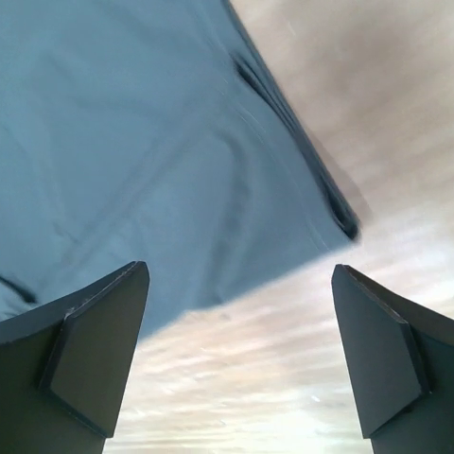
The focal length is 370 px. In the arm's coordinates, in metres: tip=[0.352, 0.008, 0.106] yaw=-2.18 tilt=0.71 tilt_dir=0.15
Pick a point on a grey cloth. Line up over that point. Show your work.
Grey cloth: pixel (115, 132)
Spot straight below the gripper: (315, 208)
Error right in the picture ≈ -0.158 m
Error up in the picture ≈ 0.034 m
Picture right, in the arm's axes = (cos(yaw), sin(yaw)) = (cos(-2.18), sin(-2.18)) = (-0.572, -0.820)
Picture up, in the arm's axes = (-sin(yaw), cos(yaw)) = (0.820, -0.572)
Move = error right × picture right + error up × picture up = -0.158 × (-0.572, -0.820) + 0.034 × (0.820, -0.572) = (0.118, 0.110) m
Goal = tip + move = (0.352, 0.008) + (0.118, 0.110) = (0.470, 0.118) m
Length of the move = √(0.118² + 0.110²) = 0.161 m
Lined up before moving (within 0.02 m)? 0.161 ≥ 0.02, so no
